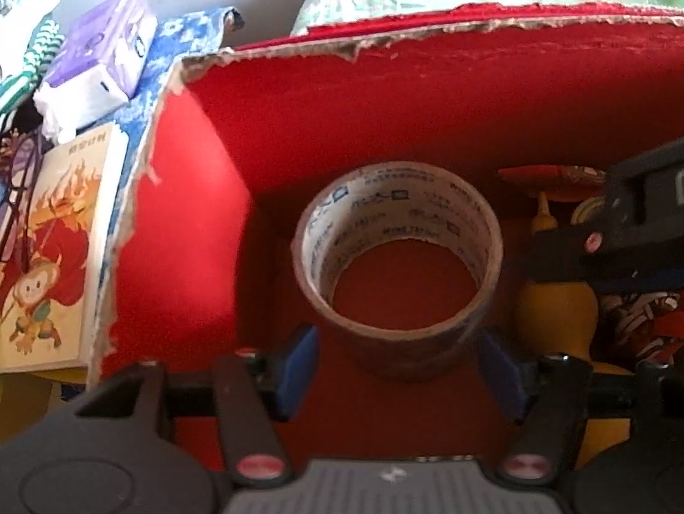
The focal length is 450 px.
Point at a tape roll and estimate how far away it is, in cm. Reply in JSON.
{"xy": [378, 204], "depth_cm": 21.2}
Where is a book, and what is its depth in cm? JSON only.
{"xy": [35, 323], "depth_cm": 23.6}
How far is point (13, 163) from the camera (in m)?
0.280
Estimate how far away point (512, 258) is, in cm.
21.8
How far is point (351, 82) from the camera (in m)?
0.159
